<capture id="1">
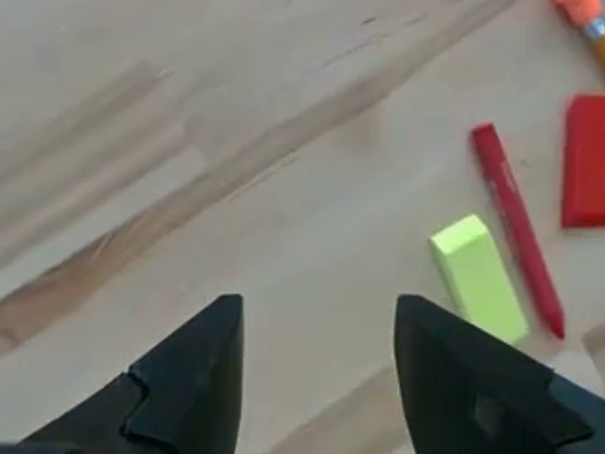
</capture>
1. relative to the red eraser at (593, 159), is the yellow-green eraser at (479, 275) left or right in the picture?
left
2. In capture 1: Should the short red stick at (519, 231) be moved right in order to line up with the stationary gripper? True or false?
false
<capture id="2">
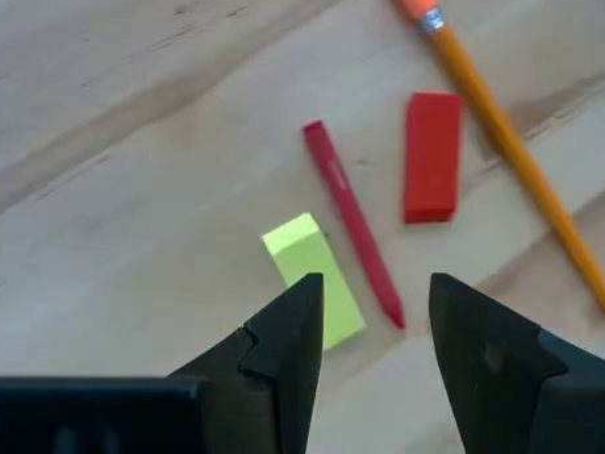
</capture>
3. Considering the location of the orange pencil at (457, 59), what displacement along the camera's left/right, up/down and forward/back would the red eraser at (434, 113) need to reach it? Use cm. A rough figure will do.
1 right; 2 up; 0 back
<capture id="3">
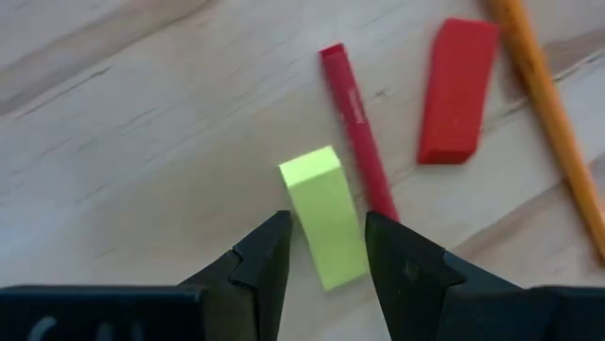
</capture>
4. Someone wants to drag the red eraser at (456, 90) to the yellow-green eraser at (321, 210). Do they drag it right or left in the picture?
left
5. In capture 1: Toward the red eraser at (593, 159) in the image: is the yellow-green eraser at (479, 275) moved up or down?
up
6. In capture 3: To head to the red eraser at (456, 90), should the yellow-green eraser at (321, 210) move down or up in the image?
up
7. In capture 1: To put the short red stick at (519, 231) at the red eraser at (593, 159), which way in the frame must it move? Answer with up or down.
up
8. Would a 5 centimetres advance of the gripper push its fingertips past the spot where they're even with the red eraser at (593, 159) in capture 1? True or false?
false
